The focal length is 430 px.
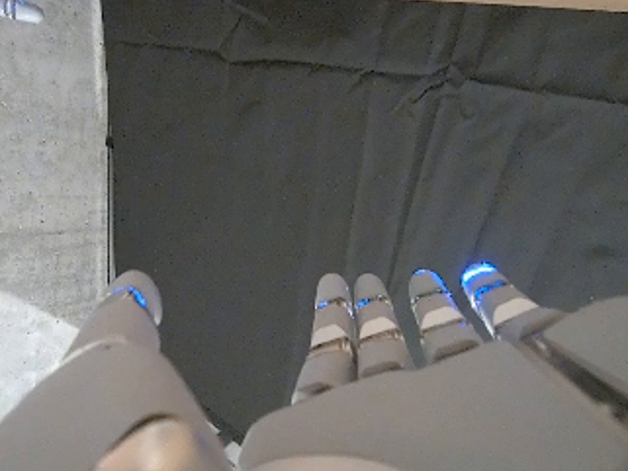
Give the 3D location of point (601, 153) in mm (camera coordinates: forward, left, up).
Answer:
(577, -345, 90)

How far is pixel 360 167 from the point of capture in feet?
2.358

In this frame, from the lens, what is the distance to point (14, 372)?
0.951 meters

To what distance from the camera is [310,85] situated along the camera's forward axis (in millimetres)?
731

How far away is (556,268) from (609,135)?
161 mm

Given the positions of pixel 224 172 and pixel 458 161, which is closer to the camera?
pixel 458 161

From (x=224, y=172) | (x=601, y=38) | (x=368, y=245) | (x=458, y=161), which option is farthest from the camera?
(x=224, y=172)

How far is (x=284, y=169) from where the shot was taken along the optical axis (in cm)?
78.7

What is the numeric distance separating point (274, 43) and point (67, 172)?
1.826 ft

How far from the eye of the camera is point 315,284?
0.805 metres

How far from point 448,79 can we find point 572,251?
10.47 inches

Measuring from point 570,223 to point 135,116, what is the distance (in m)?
0.834

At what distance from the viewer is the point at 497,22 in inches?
23.43

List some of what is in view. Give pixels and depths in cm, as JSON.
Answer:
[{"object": "black curtain", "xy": [519, 145], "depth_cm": 61.4}]

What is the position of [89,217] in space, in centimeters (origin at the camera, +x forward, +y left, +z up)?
(101.7, 55.8, 3.9)

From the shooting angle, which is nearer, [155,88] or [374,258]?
[374,258]

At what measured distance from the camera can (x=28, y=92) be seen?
0.830m

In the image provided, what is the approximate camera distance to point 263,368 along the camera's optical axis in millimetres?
901
